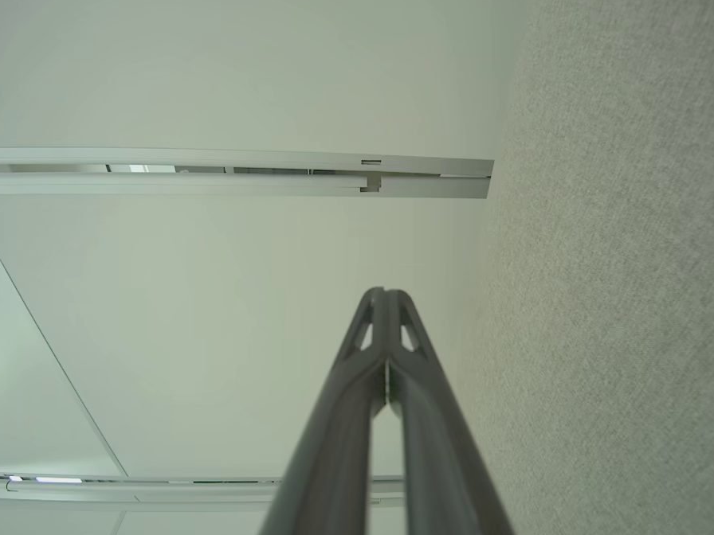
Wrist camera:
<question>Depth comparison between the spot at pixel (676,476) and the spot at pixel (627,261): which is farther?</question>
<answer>The spot at pixel (627,261)</answer>
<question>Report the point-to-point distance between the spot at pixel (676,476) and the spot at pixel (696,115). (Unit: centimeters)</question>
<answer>15.2 cm</answer>
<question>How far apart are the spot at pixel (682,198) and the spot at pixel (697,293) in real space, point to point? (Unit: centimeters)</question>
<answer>4.0 cm</answer>
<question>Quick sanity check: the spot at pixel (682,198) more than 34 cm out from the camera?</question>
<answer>No</answer>
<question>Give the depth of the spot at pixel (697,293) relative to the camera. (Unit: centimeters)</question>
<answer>14.9 cm</answer>
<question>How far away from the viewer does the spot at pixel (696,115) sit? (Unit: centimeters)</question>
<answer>14.7 cm</answer>
